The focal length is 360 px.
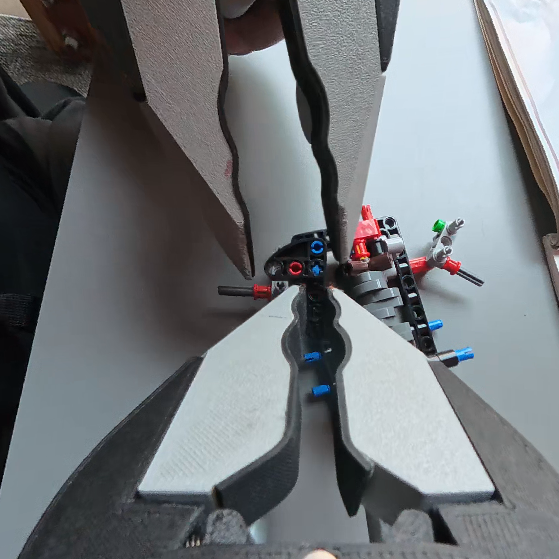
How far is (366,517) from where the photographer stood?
0.493 ft

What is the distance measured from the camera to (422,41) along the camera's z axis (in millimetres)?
238

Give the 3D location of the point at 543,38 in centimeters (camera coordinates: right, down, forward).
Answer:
(16.8, -15.0, 23.3)

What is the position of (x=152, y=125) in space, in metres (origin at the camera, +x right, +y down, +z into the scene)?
(-0.037, -0.045, 0.121)

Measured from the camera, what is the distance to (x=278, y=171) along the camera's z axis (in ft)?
0.68

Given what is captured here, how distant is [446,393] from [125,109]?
0.703ft

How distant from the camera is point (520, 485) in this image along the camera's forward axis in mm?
57

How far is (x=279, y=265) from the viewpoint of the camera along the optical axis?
142mm

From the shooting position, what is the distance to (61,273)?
0.18 meters

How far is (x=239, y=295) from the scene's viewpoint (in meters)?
0.17

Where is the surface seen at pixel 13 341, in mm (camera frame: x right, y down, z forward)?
(-133, 34, 196)

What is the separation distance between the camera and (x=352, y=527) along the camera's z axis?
0.15 metres

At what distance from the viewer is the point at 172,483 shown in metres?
0.06

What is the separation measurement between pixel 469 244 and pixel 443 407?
0.15 meters
